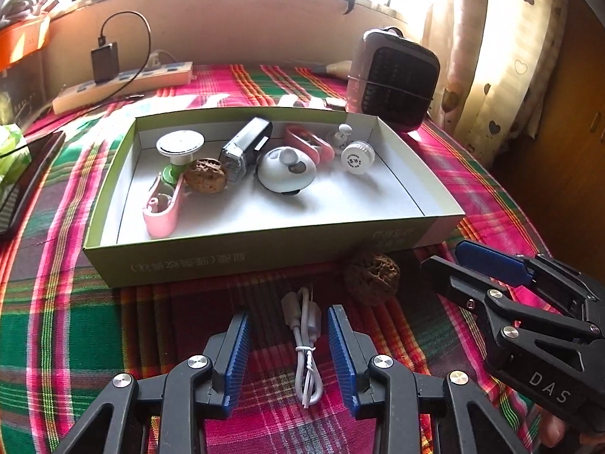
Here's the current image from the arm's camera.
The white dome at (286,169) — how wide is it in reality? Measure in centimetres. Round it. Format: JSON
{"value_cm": 4}

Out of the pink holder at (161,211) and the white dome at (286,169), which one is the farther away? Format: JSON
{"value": "white dome"}

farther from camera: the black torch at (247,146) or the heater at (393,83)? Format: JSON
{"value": "heater"}

